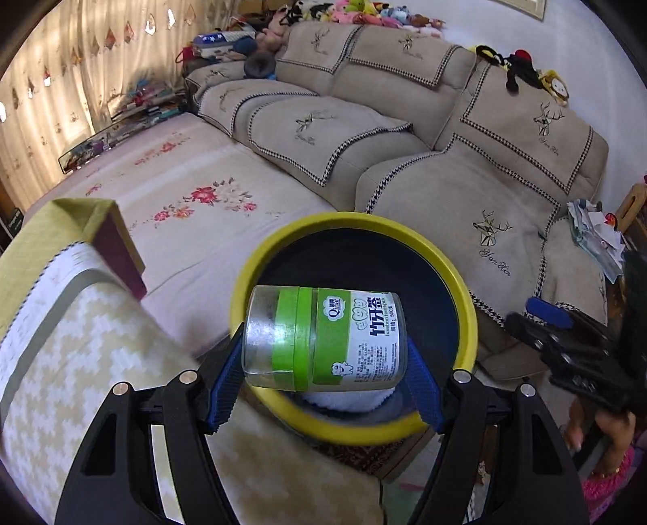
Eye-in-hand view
Compute the depth of the yellow-rimmed black bin at (464, 291) in camera coordinates. Measure in centimetres. Use a full sentence.

From the viewpoint of this photo, the yellow-rimmed black bin at (464, 291) is 23.2 centimetres away.

Find the distance between the point at (509, 315) and the camera. Measure in centimetres. Use a full sentence.

The picture puts the point at (509, 315) at a depth of 15.7 centimetres.

With the green label at (323, 337) as zero, what's the depth of the point at (447, 296)? Measure in centimetres. Use a full sentence.

The depth of the point at (447, 296) exceeds that of the green label at (323, 337) by 15.7 centimetres.

